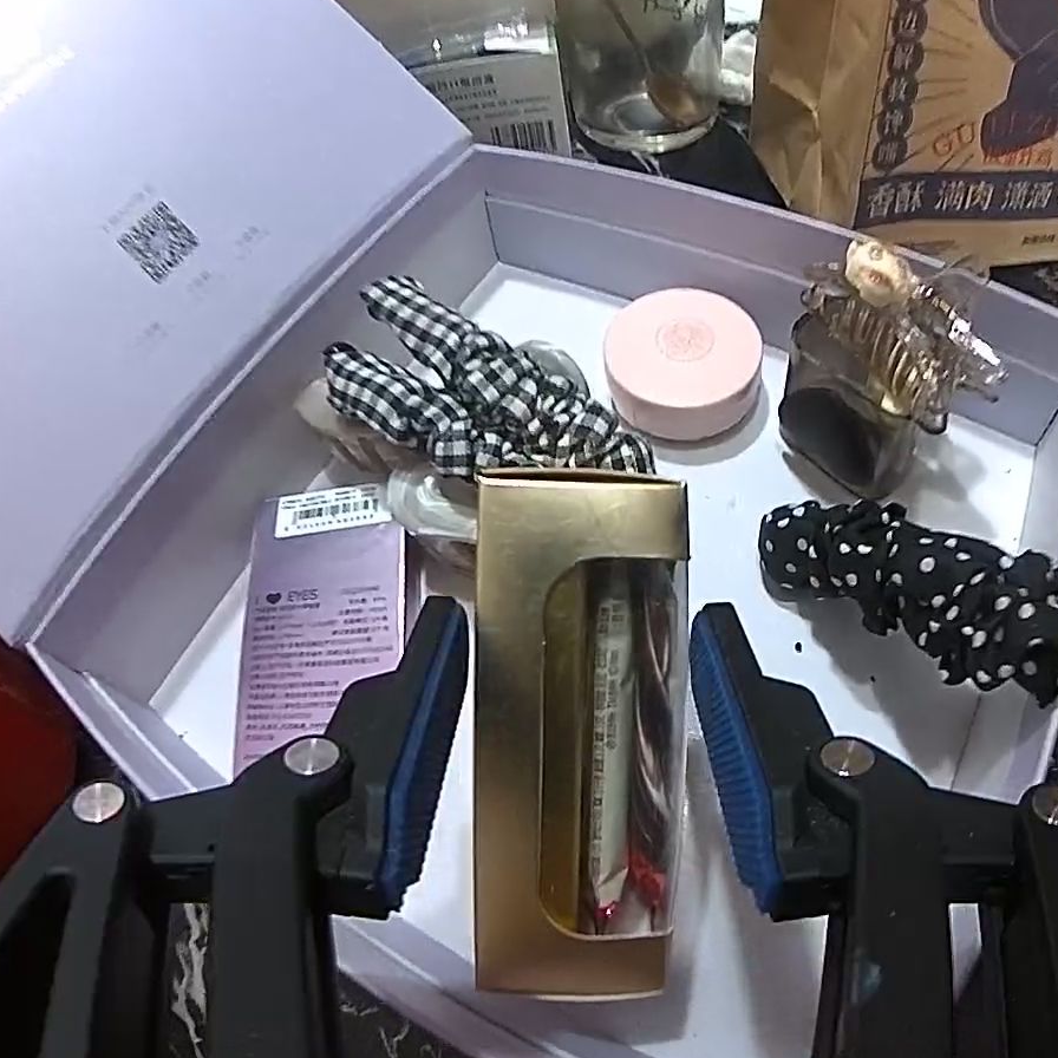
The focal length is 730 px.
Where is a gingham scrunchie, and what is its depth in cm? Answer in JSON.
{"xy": [479, 403], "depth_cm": 16.9}
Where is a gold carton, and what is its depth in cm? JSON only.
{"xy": [546, 526], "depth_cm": 11.9}
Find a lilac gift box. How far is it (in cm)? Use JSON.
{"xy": [46, 174], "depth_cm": 16.1}
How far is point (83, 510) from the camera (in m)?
0.16
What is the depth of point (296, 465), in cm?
22.2
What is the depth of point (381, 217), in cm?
22.3
